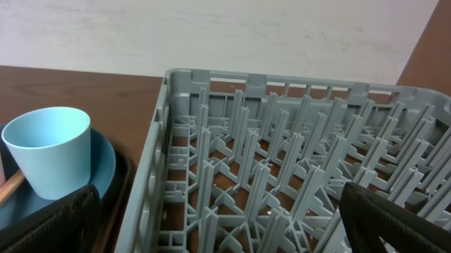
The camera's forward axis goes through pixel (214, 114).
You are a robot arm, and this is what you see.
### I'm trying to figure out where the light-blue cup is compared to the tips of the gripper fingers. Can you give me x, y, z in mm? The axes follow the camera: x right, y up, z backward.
(-190, 8, -183)

